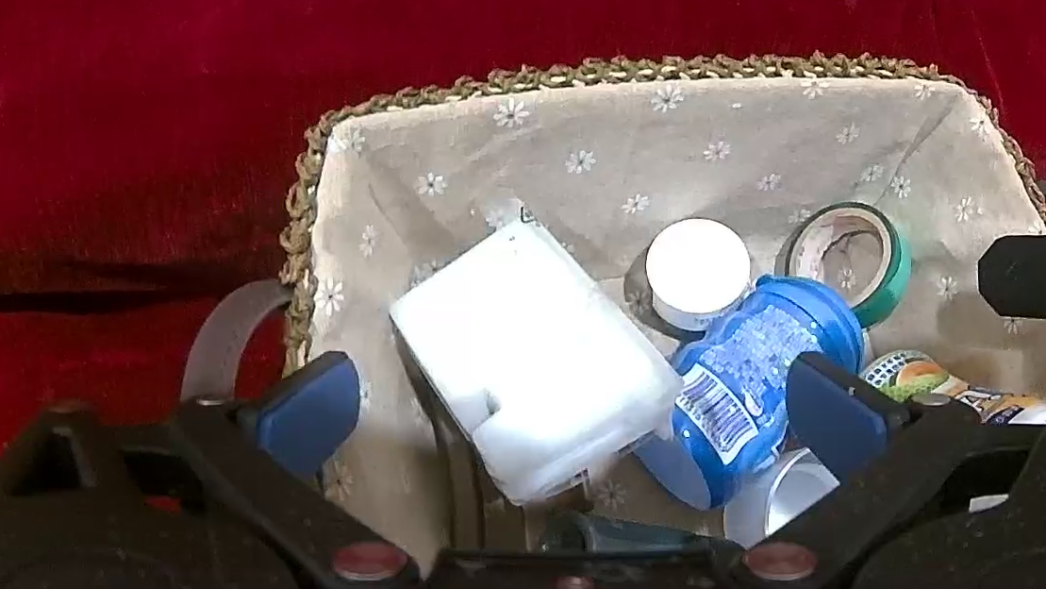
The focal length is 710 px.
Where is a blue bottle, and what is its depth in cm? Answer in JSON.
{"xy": [759, 368], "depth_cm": 21.3}
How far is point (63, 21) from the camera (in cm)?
18.7
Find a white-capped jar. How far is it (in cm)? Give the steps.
Pixel: (698, 267)
Opposite edges: (649, 317), (734, 232)
Size in the image = √((734 − 649)² + (317 − 232)²) = 120 px
Actual size ≈ 4.3 cm
Distance from the camera = focal length × actual size / size in the image = 710 × 4.3 / 120 = 25.4 cm
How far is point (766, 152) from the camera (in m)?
0.238
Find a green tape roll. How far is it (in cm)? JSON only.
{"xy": [853, 248], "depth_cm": 25.9}
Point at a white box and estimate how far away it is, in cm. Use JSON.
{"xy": [533, 358], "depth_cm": 18.4}
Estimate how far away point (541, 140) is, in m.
0.212
